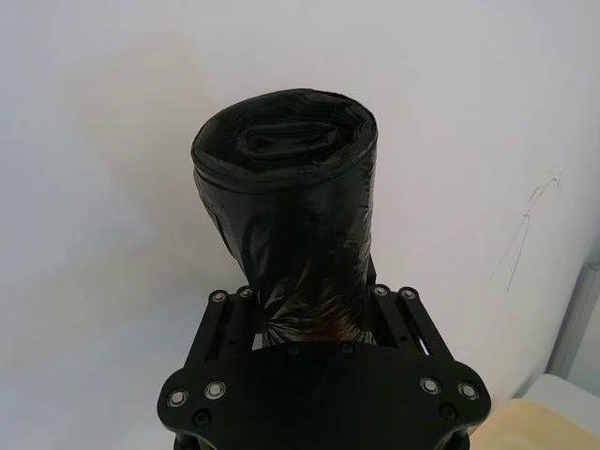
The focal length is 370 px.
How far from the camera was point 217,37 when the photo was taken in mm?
148

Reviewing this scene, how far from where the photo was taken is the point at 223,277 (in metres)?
0.187

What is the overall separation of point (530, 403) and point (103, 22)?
2.375ft

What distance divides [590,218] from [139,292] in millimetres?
696

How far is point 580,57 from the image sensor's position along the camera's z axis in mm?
369

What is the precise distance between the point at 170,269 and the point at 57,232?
0.157ft

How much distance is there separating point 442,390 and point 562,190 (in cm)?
48.4

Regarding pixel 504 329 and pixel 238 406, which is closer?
pixel 238 406

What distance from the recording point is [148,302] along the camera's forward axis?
0.545ft

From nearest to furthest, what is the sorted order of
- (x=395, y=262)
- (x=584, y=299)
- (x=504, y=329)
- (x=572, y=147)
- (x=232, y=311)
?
(x=232, y=311) < (x=395, y=262) < (x=572, y=147) < (x=504, y=329) < (x=584, y=299)

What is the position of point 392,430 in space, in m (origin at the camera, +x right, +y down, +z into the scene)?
(0.022, 0.048, 0.086)

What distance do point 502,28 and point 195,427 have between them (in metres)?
0.317

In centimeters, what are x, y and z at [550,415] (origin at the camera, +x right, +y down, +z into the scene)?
(39.8, 30.1, 57.8)

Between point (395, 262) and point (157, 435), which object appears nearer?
point (157, 435)

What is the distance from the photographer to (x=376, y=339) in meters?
0.145

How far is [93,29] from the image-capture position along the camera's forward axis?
0.122 metres

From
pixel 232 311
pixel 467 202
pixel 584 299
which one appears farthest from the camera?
pixel 584 299

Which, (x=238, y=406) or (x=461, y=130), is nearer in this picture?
(x=238, y=406)

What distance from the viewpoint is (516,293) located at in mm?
488

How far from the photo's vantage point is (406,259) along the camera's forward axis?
28.6 centimetres

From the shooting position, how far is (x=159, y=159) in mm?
150

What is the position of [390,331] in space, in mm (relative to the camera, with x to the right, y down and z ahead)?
(33, 38, 131)

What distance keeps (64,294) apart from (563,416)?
71.8cm
